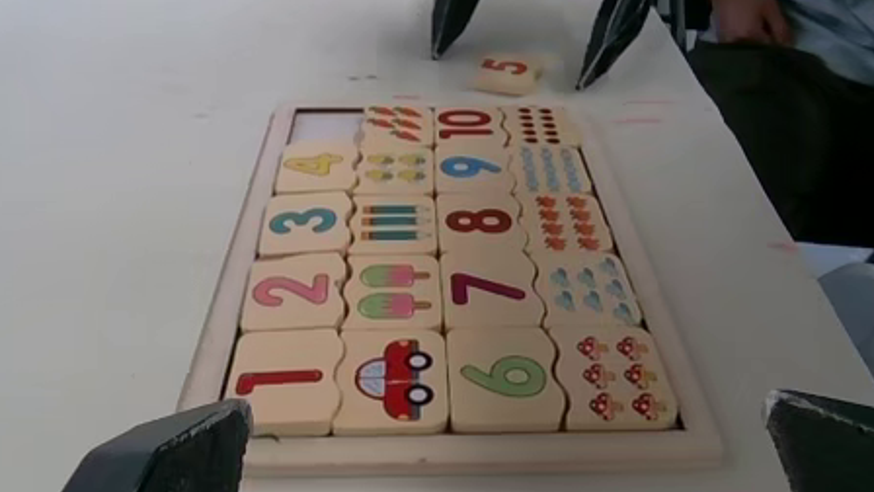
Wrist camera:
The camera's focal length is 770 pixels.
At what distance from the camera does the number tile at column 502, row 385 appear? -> 19.4 cm, roughly.
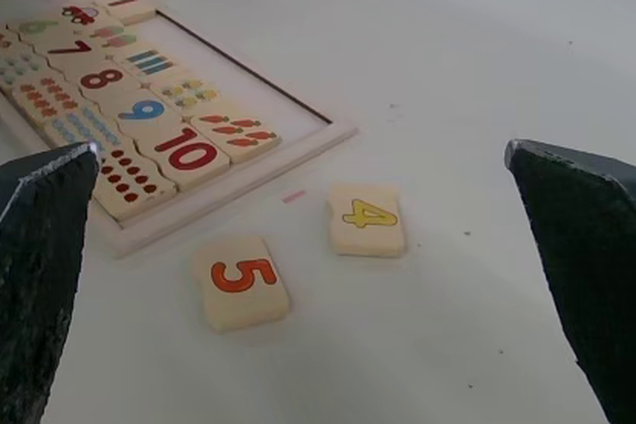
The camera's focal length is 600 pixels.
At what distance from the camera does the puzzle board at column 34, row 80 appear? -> 29.8 cm, roughly.
